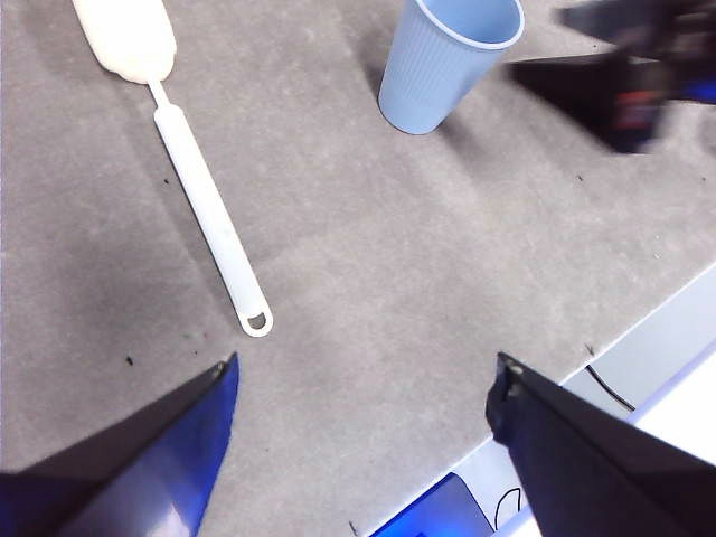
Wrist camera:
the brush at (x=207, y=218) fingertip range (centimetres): 22.5
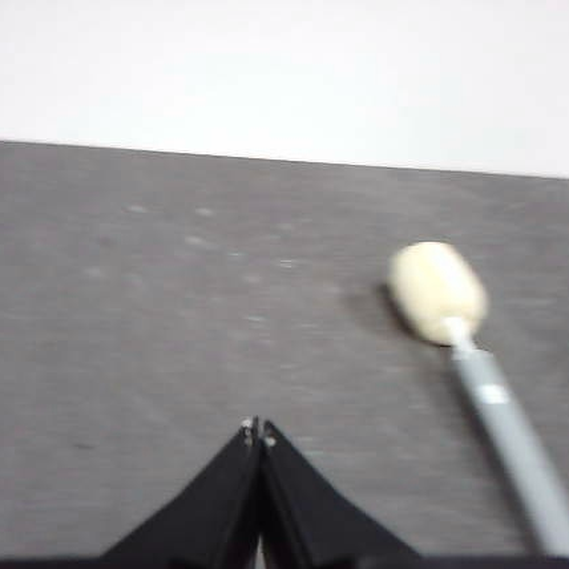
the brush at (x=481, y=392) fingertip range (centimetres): 26.5
